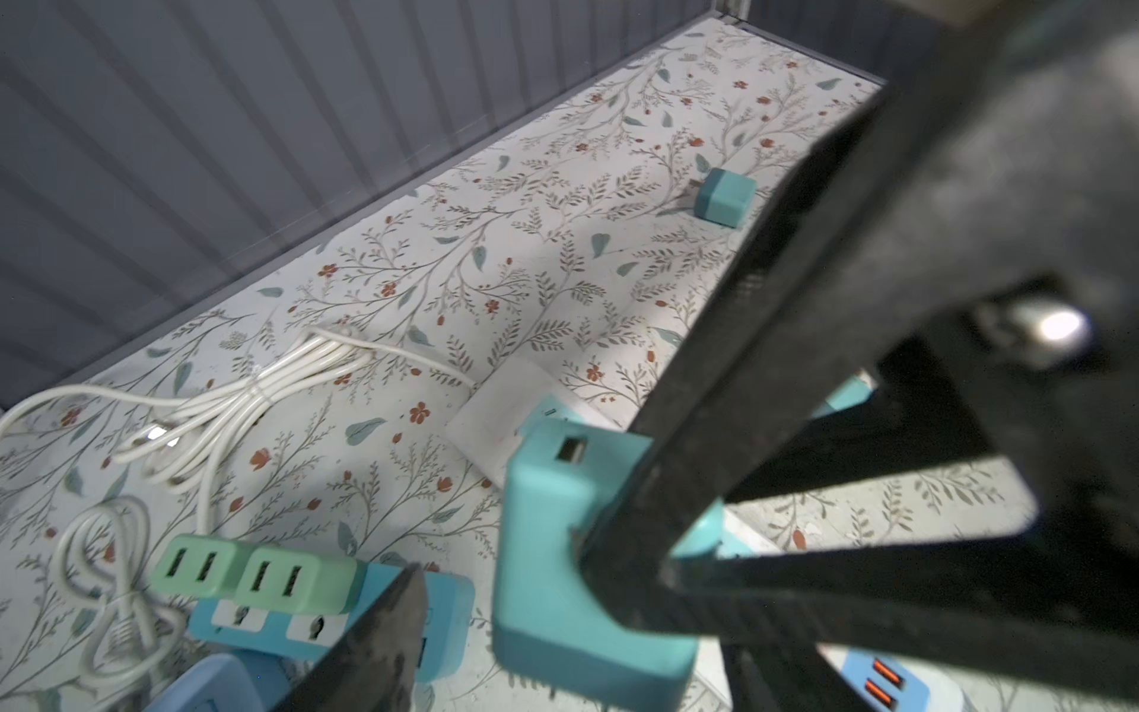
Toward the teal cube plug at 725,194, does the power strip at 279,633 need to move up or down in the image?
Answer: up
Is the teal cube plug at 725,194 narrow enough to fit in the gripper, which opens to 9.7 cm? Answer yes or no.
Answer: yes
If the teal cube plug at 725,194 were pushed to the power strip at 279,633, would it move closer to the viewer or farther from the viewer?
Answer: closer
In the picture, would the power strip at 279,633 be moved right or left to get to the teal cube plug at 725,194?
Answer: right
